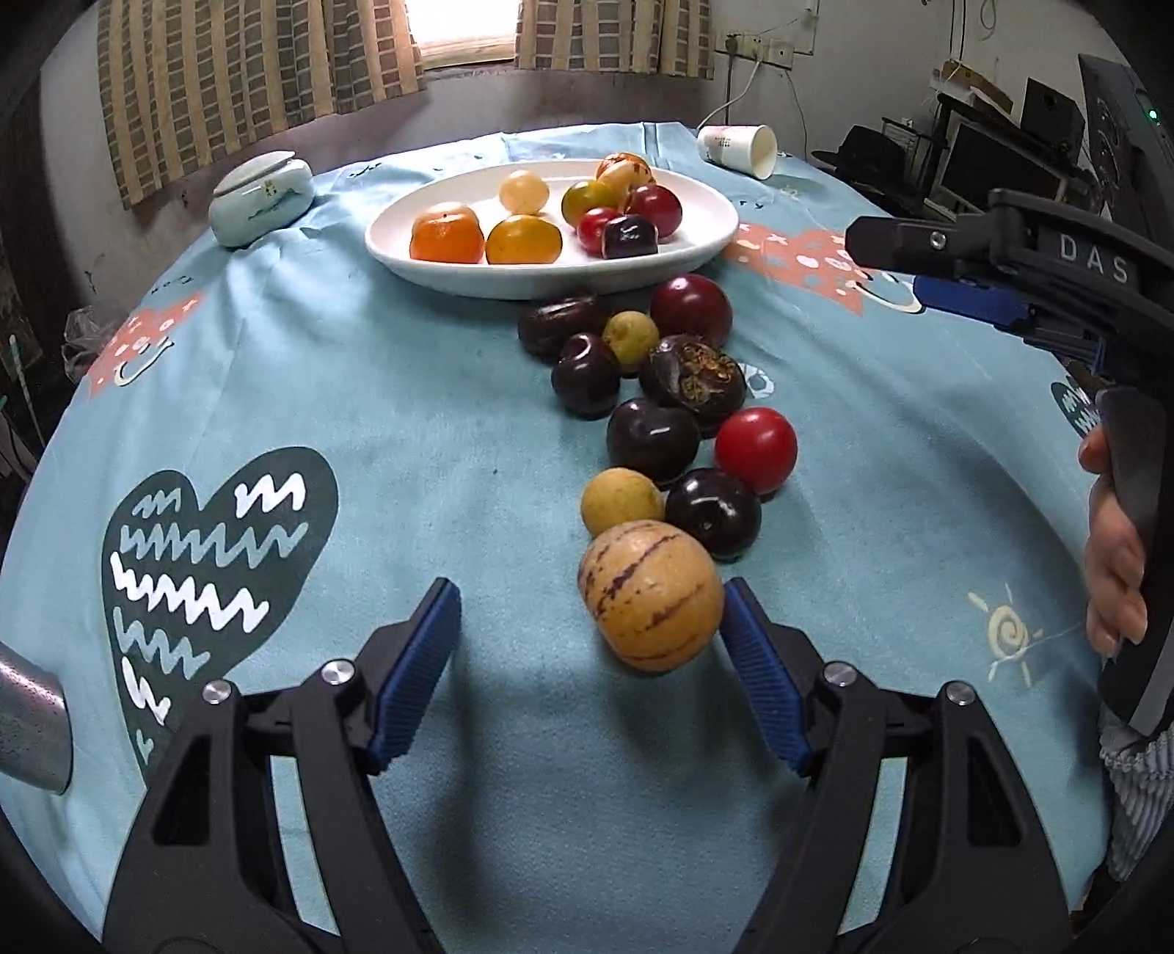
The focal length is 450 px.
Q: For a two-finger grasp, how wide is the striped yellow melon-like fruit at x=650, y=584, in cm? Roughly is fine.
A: My estimate is 3 centimeters.
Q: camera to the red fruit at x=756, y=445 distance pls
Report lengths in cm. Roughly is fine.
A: I'd say 15 centimeters.
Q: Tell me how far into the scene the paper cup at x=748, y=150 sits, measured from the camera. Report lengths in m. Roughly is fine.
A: 0.40 meters or so.
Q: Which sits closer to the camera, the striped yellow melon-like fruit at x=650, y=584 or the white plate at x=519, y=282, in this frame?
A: The striped yellow melon-like fruit sits closer.
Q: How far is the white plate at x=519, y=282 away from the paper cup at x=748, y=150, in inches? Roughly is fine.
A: Somewhere around 16 inches.
